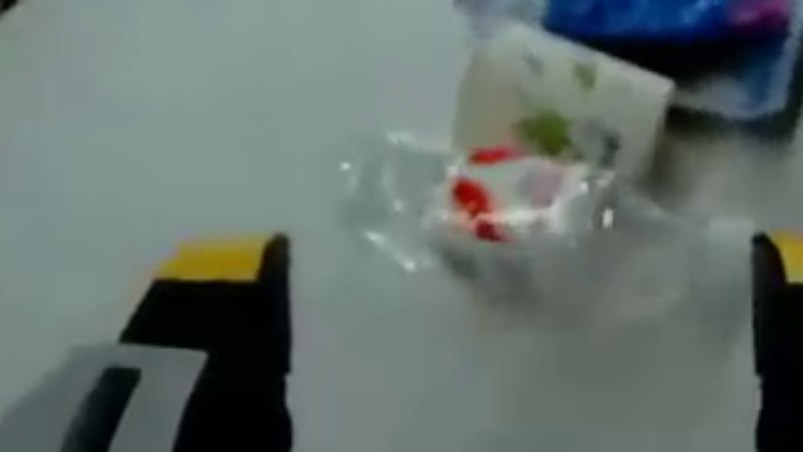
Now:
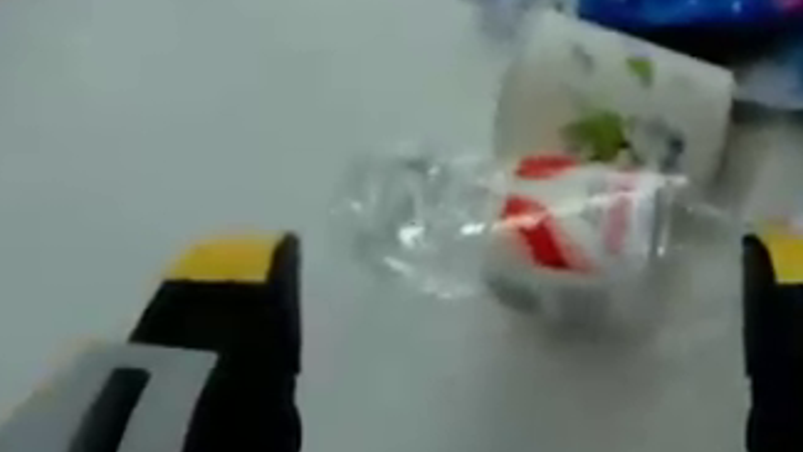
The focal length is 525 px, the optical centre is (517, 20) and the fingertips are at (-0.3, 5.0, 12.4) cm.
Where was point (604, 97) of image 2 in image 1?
[549, 100]
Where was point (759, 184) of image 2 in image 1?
[706, 186]
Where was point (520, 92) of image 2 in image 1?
[475, 93]
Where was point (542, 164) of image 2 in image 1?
[489, 154]
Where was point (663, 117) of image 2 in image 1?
[601, 119]
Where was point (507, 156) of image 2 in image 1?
[461, 147]
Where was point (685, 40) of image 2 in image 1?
[640, 52]
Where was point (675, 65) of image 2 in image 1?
[619, 73]
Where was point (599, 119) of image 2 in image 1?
[544, 119]
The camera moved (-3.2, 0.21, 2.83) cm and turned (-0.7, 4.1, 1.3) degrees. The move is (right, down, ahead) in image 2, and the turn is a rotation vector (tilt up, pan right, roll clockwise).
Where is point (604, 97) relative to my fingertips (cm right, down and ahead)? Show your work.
In image 1: (549, 100)
Lens distortion: small
Corrected for the turn = (549, 100) rotated by (0.7, -4.1, -1.3) degrees = (513, 93)
Shift in x = 513 - 604 = -91 px
Pixels from centre = 513 - 517 = -4 px
Depth = (focal length · move right - pixels from centre · move ahead) / shift = (525 · (-3.2) - (-4) · 2.83) / (-91) = (-1680 - (-11.32)) / (-91) = -1668.68 / (-91) = 18.3 cm
Right of the camera = (x - centre x) · depth / focal length = (604 - 517) · 18.3 / 525 = 3.0 cm
Down from the camera = (y - centre y) · depth / focal length = (97 - 20) · 18.3 / 525 = 2.7 cm
From the fingertips = (right, down, depth) - fingertips = (3.0, 2.7, 18.3) - (-0.3, 5.0, 12.4) = (3.3, -2.3, 5.9) cm
Between the fingers? no
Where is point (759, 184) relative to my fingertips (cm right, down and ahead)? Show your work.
In image 1: (706, 186)
Lens distortion: too large to triangulate
Estimated depth ≈ 20.2 cm
Right of the camera ≈ 10.5 cm
Down from the camera ≈ 7.1 cm
From the fingertips = (right, down, depth) - fingertips = (10.5, 7.1, 20.2) - (-0.3, 5.0, 12.4) = (10.8, 2.1, 7.8) cm
Between the fingers? no
